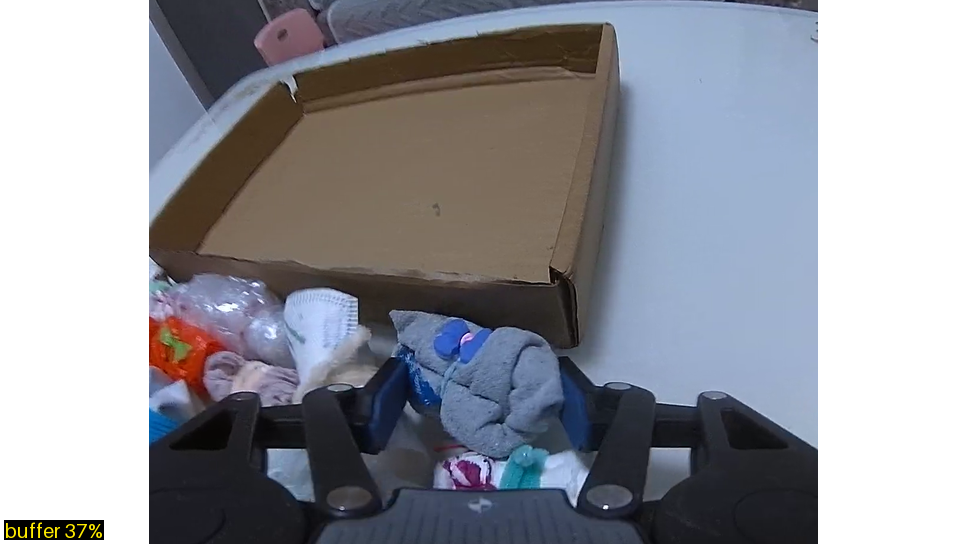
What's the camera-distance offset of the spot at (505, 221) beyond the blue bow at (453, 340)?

10.5 centimeters

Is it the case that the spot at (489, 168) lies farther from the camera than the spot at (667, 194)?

yep

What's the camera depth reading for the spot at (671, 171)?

23.6 centimeters

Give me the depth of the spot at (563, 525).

5.1 centimeters

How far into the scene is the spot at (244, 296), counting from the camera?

21.1 centimeters

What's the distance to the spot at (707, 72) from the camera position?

29.1 centimeters

